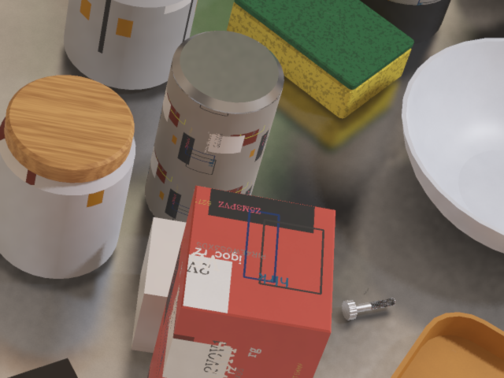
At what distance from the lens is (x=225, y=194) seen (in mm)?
720

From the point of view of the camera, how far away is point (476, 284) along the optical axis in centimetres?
95.7

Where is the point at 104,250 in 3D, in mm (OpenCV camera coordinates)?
(-88, 37, 892)

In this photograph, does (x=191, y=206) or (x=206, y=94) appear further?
(x=206, y=94)

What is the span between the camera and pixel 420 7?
1.064 metres

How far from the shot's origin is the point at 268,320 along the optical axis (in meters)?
0.677

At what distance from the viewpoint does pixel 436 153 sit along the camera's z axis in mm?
1010

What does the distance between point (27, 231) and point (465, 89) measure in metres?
0.336

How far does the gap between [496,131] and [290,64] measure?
150 millimetres

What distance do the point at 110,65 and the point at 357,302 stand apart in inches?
8.89

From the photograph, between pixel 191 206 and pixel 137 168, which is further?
pixel 137 168

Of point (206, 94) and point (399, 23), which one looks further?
point (399, 23)

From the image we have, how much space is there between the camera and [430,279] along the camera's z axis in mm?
952

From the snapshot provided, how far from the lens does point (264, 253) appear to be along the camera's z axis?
0.702 metres

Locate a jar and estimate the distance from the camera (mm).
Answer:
(64, 176), 824 mm

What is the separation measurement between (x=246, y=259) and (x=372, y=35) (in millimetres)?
378

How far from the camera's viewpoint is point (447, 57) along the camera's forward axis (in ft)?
3.314

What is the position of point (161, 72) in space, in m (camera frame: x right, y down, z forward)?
(-0.060, -0.078, 0.999)
